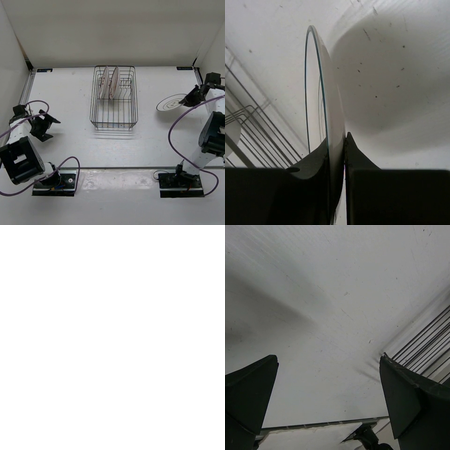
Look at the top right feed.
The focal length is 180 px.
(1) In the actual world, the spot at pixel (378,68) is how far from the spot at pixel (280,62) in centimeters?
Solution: 17.0 centimeters
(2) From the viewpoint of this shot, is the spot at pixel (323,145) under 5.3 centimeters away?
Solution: no
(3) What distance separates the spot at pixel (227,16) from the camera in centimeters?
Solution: 31.7 centimeters
